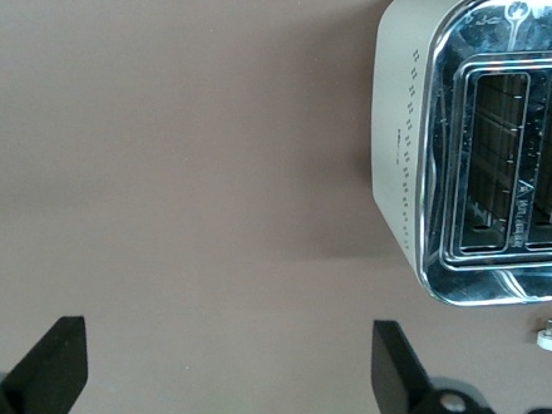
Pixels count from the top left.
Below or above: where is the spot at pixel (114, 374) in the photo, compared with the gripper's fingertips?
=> below
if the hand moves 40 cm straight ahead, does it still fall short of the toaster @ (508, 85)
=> no
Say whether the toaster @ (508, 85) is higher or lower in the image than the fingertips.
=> higher
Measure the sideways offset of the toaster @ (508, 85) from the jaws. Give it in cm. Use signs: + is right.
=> 18.8
